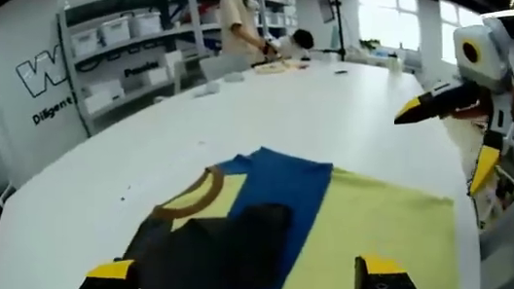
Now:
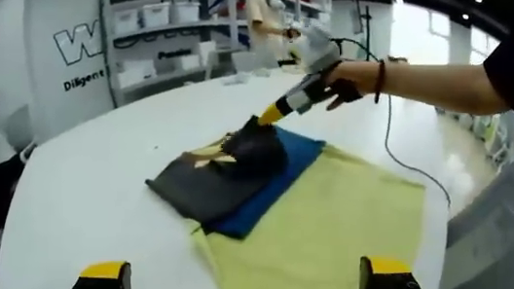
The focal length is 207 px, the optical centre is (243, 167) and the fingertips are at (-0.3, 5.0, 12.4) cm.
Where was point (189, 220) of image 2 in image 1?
out of view
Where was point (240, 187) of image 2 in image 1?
[239, 261]
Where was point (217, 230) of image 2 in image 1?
out of view
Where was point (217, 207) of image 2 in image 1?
out of view
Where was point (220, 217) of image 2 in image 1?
out of view
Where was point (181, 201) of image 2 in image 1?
out of view
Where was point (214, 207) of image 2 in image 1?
out of view
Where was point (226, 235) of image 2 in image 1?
out of view
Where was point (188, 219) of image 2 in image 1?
out of view
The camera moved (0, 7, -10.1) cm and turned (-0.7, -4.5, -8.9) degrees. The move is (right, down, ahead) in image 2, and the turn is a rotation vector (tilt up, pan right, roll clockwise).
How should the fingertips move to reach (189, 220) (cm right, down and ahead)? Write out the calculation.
Match in image 1: out of view, so can't triangulate
Depth by eye ≈ 25.9 cm
Right of the camera ≈ -7.0 cm
Down from the camera ≈ 7.0 cm
Offset = (right, down, depth) − fingertips = (-7.0, 7.0, 25.9) − (-0.3, 5.0, 12.4) = (-6.7, 2.0, 13.5) cm
Between the fingers? no
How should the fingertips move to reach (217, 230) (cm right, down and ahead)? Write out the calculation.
Match in image 1: out of view, so can't triangulate
Depth by eye ≈ 25.0 cm
Right of the camera ≈ -3.2 cm
Down from the camera ≈ 7.9 cm
Offset = (right, down, depth) − fingertips = (-3.2, 7.9, 25.0) − (-0.3, 5.0, 12.4) = (-2.9, 2.9, 12.6) cm
Between the fingers? no
